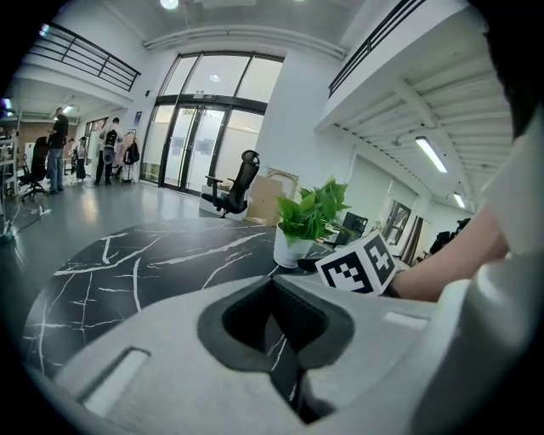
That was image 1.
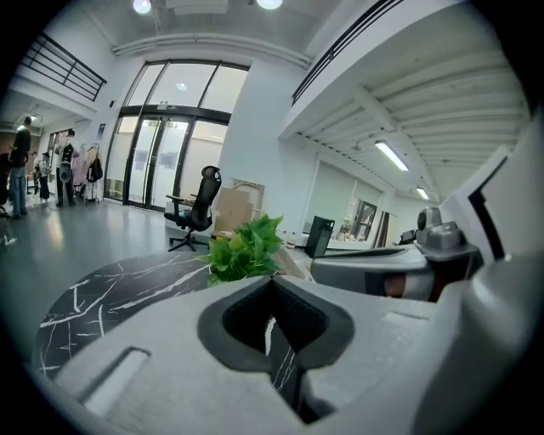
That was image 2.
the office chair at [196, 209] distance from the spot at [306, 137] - 3.03 metres
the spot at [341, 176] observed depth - 3.56 metres
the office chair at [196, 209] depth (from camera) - 1.42 metres
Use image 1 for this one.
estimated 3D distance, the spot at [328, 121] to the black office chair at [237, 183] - 2.21 metres
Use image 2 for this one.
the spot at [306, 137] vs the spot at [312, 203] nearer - the spot at [306, 137]
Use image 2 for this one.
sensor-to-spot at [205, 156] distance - 2.74 metres
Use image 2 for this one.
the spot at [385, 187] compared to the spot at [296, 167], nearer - the spot at [296, 167]
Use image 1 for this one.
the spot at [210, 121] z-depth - 2.67 metres
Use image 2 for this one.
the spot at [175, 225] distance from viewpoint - 2.22 metres
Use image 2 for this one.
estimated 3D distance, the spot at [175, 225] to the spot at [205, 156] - 1.75 metres
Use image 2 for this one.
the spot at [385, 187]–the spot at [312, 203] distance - 3.69 metres
